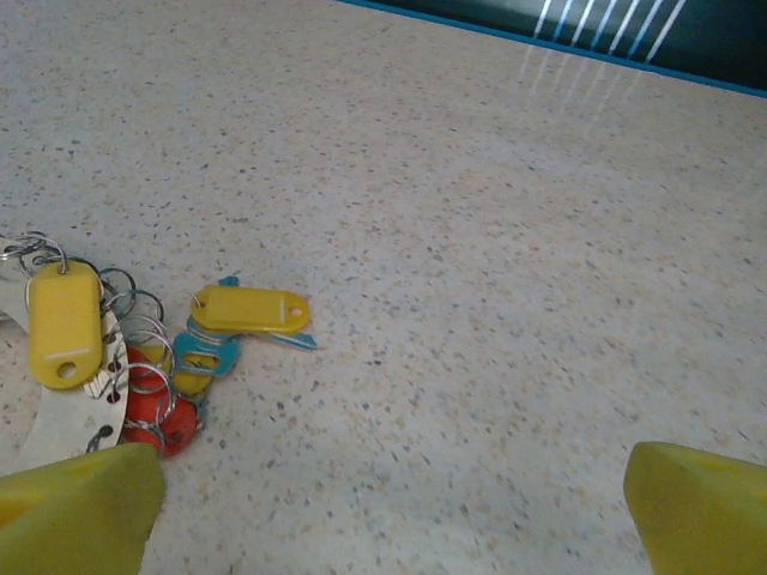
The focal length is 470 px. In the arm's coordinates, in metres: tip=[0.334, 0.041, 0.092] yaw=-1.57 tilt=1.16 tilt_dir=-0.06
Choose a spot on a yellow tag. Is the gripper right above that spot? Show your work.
Yellow tag: at (65, 314)
Going straight down, the gripper lands at: (357, 551)
Offset right in the picture ≈ -0.109 m
Offset up in the picture ≈ 0.066 m
Picture right, in the arm's axes = (cos(yaw), sin(yaw)) = (cos(-1.57), sin(-1.57)) = (0.001, -1.000)
Picture up, in the arm's axes = (-sin(yaw), cos(yaw)) = (1.000, 0.001)
Move = offset right × picture right + offset up × picture up = -0.109 × (0.001, -1.000) + 0.066 × (1.000, 0.001) = (0.066, 0.109) m
Target = tip + move = (0.334, 0.041) + (0.066, 0.109) = (0.400, 0.150) m
Distance to move = √(0.066² + 0.109²) = 0.127 m
Lined up (within 0.02 m)? 0.127 ≥ 0.02, so no
